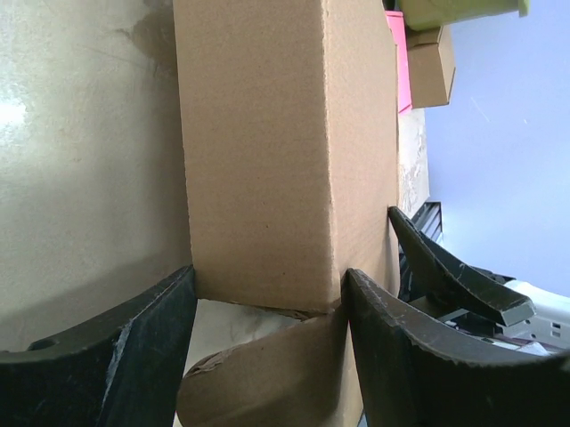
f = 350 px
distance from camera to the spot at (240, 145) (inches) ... 4.8
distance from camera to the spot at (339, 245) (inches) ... 4.8
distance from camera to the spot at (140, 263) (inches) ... 7.2
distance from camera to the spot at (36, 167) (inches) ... 5.6
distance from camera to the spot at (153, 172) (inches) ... 7.4
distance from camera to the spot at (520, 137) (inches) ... 25.7
